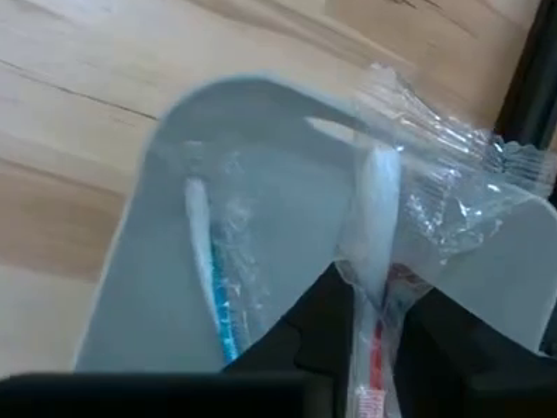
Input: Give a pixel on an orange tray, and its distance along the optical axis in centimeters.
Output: Not in the image
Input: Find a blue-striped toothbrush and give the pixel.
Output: [213, 272]
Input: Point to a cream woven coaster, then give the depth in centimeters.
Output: Not visible
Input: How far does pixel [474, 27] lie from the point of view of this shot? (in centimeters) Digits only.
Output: 21.0
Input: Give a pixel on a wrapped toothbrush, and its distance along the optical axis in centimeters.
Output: [376, 216], 9.6 cm
